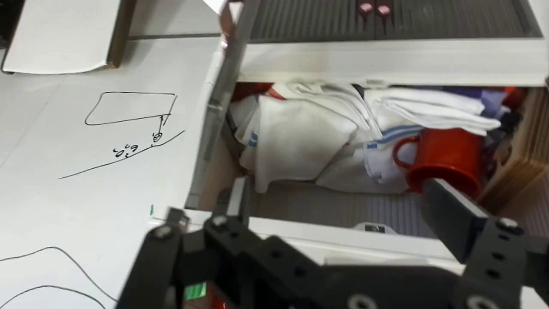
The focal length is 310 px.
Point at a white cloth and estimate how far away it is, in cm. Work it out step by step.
Pixel: (403, 106)
Edge pixels: (431, 128), (433, 90)
Size in pixels = √((433 - 431)² + (128 - 90)²) = 38 px
Actual size ≈ 4.8 cm
Distance from the camera = focal length × actual size / size in pixels = 310 × 4.8 / 38 = 39.2 cm
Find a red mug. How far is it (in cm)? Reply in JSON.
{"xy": [448, 153], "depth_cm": 40.4}
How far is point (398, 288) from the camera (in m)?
0.09
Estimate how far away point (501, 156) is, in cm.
36.8
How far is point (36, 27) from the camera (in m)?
1.13
